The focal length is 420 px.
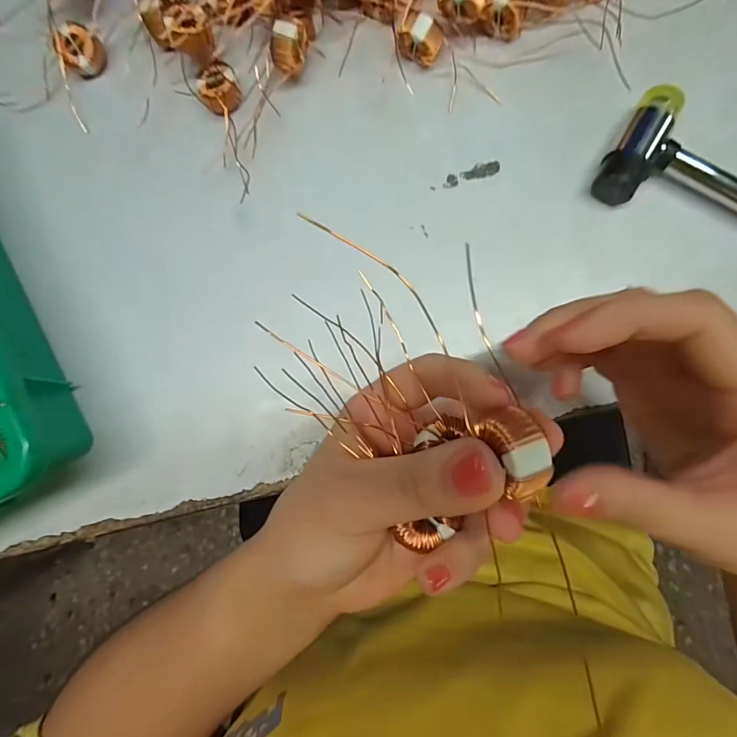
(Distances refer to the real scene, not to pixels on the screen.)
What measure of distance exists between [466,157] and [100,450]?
0.902ft

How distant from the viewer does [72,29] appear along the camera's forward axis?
0.802 ft

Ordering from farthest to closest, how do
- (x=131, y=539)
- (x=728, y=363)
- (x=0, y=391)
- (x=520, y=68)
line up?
(x=131, y=539)
(x=520, y=68)
(x=0, y=391)
(x=728, y=363)

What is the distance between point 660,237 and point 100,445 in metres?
0.342

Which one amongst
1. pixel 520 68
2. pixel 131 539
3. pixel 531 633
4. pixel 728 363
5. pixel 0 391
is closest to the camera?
pixel 728 363

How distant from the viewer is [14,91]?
26.4cm

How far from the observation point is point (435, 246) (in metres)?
0.242

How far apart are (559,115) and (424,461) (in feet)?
0.767

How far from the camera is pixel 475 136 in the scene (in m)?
0.247

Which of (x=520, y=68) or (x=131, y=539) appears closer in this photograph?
(x=520, y=68)

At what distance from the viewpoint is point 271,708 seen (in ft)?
0.659

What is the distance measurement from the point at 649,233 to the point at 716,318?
137mm

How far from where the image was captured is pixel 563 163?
0.790 ft

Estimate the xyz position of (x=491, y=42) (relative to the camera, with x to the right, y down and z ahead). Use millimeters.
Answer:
(74, -195, 249)

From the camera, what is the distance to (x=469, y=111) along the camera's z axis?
246mm

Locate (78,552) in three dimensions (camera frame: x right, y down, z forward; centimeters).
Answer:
(-66.9, 42.4, 96.8)

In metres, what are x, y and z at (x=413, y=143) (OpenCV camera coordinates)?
(0.027, -0.135, 0.249)

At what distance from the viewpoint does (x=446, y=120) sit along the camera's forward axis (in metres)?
0.247

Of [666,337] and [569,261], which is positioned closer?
[666,337]

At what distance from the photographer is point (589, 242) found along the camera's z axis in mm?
235

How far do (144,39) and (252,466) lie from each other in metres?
0.255

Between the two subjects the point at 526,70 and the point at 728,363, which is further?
the point at 526,70

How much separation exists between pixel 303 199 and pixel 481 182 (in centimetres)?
10.5
